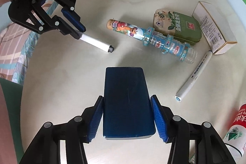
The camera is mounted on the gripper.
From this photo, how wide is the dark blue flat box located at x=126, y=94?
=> I'd put it at 47 mm.
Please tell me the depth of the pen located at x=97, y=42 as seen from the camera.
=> 166 mm, roughly.
